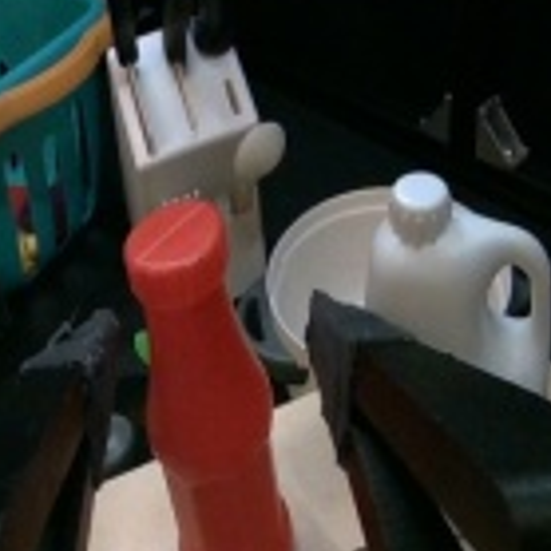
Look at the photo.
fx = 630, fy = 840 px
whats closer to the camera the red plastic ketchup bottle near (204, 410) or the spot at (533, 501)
The spot at (533, 501), by the look of it.

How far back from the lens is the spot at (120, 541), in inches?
Roughly 6.6 in.

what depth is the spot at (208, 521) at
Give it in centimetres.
Somewhere near 13.7 cm.

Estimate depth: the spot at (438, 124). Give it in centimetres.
45.3 cm.

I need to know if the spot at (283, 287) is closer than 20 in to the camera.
Yep

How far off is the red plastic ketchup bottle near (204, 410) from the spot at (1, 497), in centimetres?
It comes to 5.4 cm.

